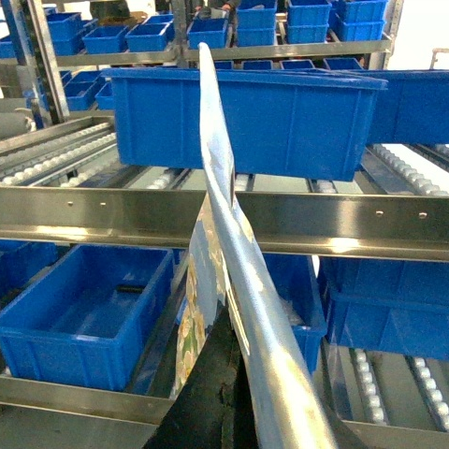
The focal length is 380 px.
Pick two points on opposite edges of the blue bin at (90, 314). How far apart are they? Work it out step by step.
True size: about 38.6 cm
Opposite edges: (10, 304), (154, 322)
Size in the image = sqrt((154 - 10)^2 + (322 - 304)^2) = 145 px
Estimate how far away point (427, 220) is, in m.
0.529
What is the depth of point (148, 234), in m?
0.590
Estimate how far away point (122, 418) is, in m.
0.883
